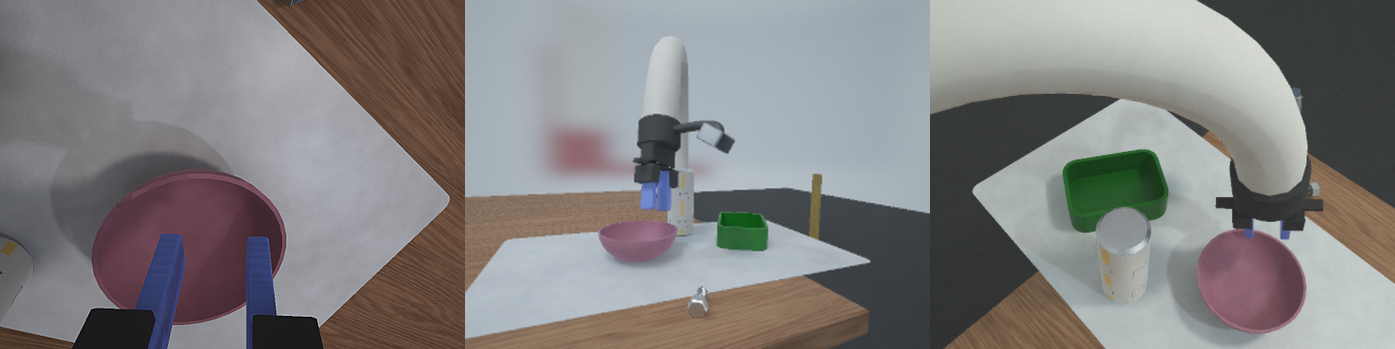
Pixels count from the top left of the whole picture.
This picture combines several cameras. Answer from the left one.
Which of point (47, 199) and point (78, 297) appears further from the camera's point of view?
point (78, 297)

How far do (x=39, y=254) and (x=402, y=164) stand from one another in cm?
30.2

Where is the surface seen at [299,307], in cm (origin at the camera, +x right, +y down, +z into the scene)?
(7.2, 14.3, 28.5)

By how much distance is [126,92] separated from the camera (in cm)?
16.0

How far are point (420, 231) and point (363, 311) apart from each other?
0.390 feet

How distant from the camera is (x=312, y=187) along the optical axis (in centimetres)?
22.0

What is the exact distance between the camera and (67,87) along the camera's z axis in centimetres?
15.2

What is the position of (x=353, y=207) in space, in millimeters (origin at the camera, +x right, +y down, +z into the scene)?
(110, 30, 239)

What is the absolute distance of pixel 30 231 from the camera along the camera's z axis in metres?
0.185

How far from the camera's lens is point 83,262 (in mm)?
205

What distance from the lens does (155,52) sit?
0.154 metres

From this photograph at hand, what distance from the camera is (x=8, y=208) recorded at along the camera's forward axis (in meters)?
0.175

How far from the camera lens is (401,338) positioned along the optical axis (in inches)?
14.16

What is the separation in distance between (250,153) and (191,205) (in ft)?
0.196

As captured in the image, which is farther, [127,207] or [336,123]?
[336,123]

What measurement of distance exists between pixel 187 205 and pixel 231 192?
35mm

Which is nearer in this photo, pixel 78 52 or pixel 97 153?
pixel 78 52
